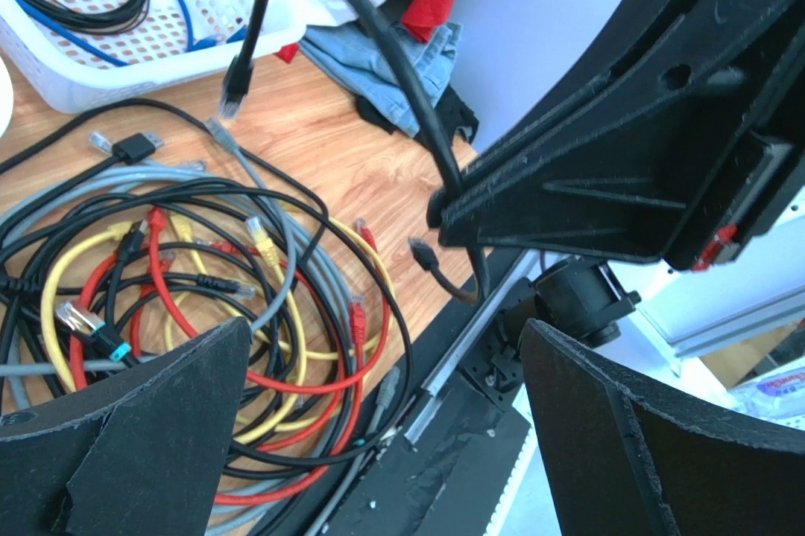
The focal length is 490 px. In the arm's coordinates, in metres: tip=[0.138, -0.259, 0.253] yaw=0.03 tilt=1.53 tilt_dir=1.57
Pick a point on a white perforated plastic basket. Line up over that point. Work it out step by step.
White perforated plastic basket: at (80, 83)
Spot straight below the gripper: (192, 491)
Error right in the picture ≈ -0.148 m
Error up in the picture ≈ 0.210 m
Picture right, in the arm's axes = (cos(yaw), sin(yaw)) = (cos(0.03), sin(0.03)) = (1.000, 0.030)
Picture up, in the arm's axes = (-sin(yaw), cos(yaw)) = (-0.030, 1.000)
Move = error right × picture right + error up × picture up = -0.148 × (1.000, 0.030) + 0.210 × (-0.030, 1.000) = (-0.154, 0.206) m
New position = tip + move = (0.138, -0.259) + (-0.154, 0.206) = (-0.016, -0.053) m
Length of the move = √((-0.154)² + 0.206²) = 0.257 m
Lined up before the move (within 0.02 m)? 0.257 ≥ 0.02, so no
